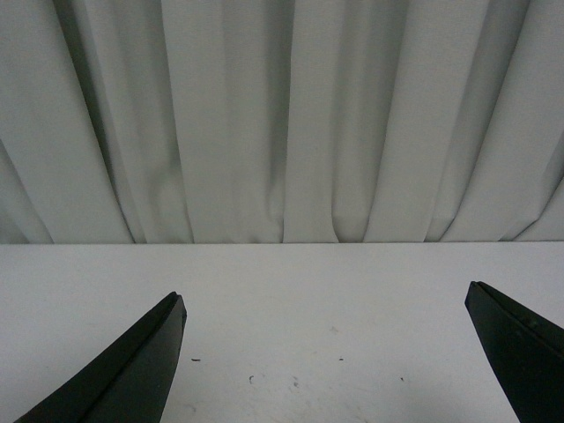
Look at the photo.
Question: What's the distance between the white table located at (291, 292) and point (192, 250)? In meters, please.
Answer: 0.183

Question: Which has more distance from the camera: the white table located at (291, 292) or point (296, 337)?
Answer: white table located at (291, 292)

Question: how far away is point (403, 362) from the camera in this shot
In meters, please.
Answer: 0.380

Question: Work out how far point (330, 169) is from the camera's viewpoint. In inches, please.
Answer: 18.7

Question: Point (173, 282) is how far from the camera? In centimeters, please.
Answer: 49.6

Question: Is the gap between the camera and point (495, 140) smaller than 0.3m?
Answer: no

